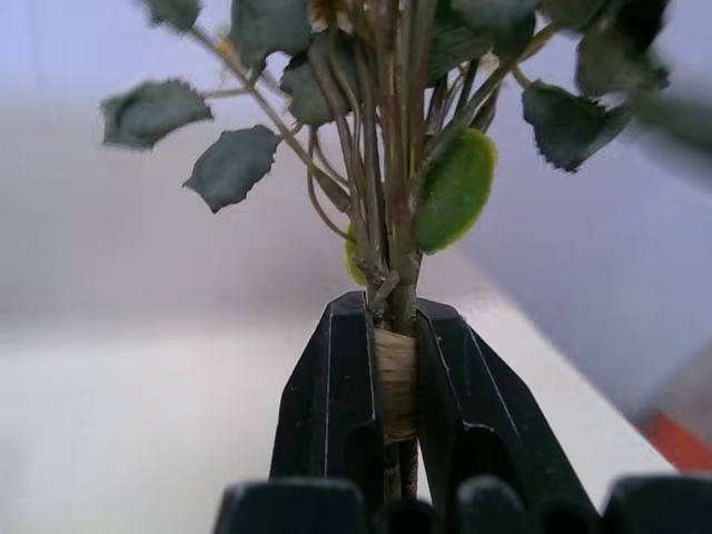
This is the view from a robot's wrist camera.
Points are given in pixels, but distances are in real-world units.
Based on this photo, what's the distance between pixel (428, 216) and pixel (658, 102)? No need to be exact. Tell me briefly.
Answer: The distance is about 5 cm.
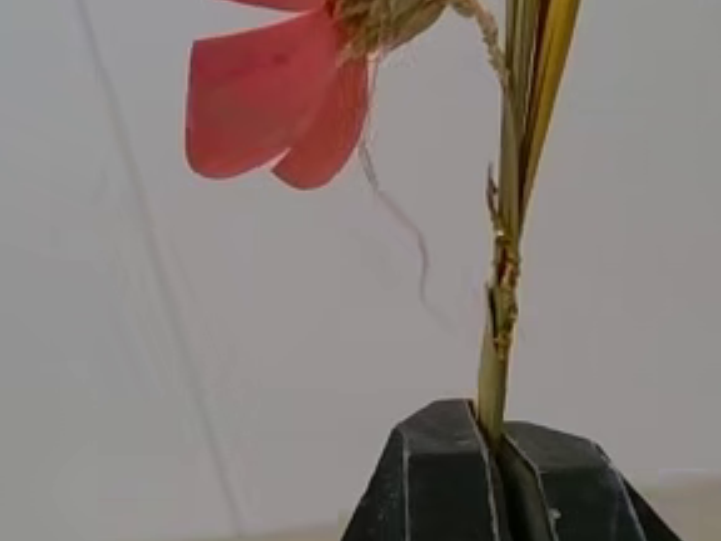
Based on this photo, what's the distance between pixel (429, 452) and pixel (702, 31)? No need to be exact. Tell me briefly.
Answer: The distance is about 56 cm.
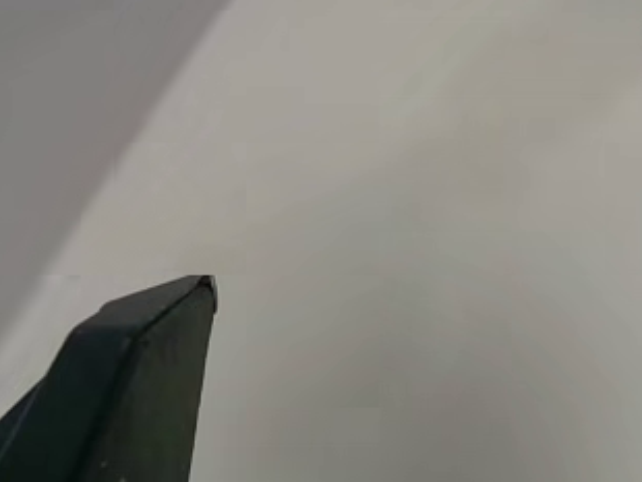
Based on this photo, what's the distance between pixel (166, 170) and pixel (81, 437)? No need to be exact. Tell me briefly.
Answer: The distance is about 35 cm.
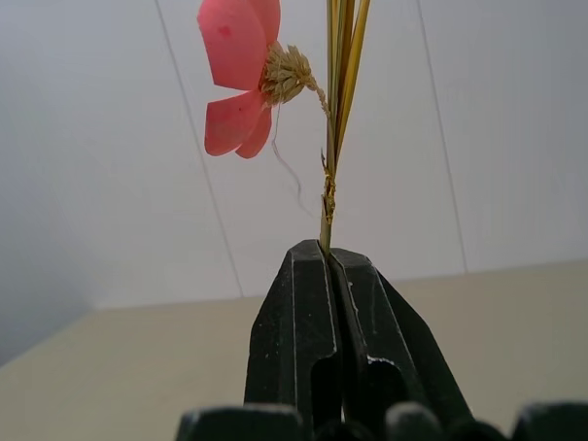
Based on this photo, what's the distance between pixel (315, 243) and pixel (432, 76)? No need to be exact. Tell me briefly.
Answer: The distance is about 55 cm.
